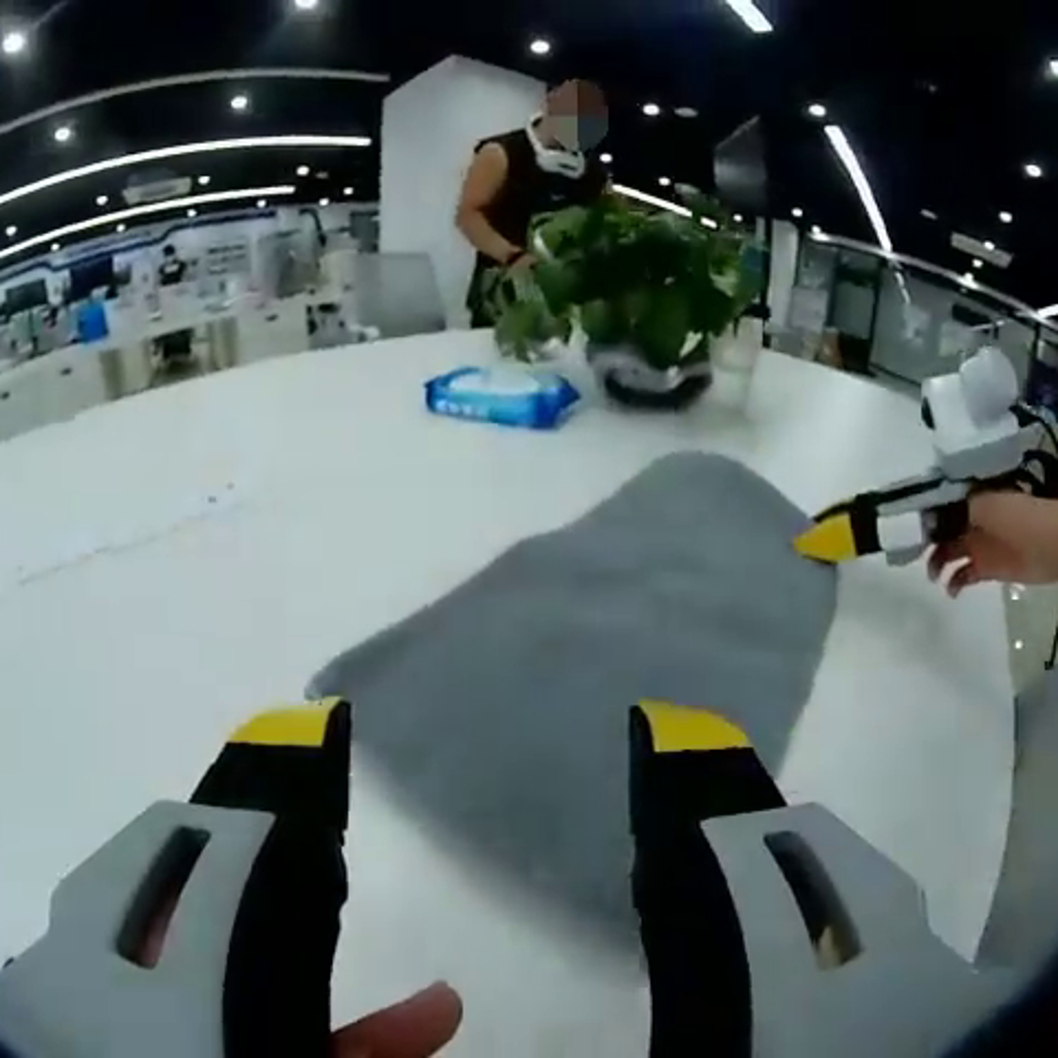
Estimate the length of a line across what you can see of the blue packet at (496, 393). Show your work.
True size: about 17.7 cm
Edges: (426, 384), (575, 404)
Size in pixels = sqrt((575 - 426)^2 + (404 - 384)^2) = 150 px
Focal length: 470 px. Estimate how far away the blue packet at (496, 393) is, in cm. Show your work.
Depth = focal length * true size / size in pixels = 470 * 17.7 / 150 = 55.5 cm
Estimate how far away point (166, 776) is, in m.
0.14
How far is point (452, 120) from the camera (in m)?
2.52
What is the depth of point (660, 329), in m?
0.47
